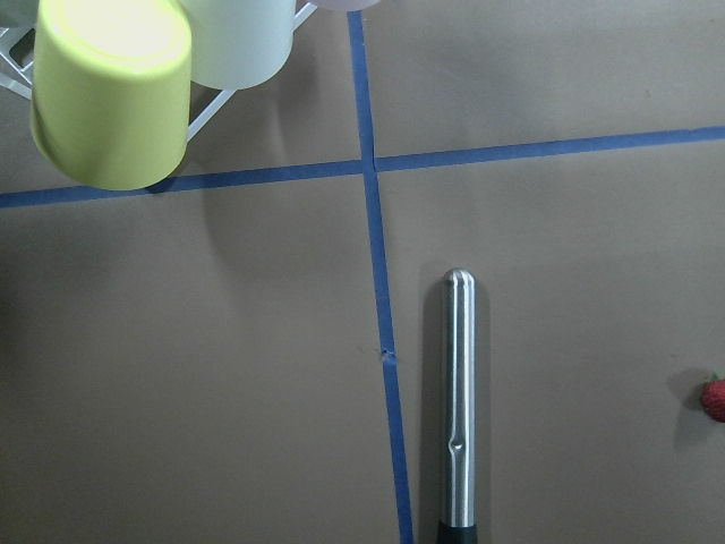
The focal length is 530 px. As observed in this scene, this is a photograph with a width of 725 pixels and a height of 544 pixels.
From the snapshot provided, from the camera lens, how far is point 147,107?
226mm

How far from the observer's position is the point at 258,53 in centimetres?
26.1

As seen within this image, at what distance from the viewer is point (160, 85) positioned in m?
0.219

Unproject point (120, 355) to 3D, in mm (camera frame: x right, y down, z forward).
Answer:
(-166, 55, 360)

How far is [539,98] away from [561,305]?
0.484 ft

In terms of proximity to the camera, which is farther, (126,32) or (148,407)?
(148,407)

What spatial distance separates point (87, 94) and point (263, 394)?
0.222 meters

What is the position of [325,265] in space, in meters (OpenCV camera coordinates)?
(-0.026, -0.006, 0.367)

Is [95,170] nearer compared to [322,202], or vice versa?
[95,170]

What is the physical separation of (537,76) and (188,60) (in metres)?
0.250

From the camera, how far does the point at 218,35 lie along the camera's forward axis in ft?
0.790

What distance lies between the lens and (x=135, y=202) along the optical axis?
35.9cm

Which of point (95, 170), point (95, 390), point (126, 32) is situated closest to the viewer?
point (126, 32)

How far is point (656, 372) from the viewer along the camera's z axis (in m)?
0.380

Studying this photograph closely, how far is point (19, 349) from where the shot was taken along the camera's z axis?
357 millimetres

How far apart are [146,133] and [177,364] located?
0.586 feet

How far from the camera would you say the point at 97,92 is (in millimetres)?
214

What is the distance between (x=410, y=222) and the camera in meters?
0.369

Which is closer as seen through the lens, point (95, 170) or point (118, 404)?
point (95, 170)

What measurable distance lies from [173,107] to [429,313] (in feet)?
0.702

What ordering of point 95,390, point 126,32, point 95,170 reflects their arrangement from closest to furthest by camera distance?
point 126,32, point 95,170, point 95,390

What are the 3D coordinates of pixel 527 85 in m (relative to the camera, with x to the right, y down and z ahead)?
(0.116, -0.133, 0.371)
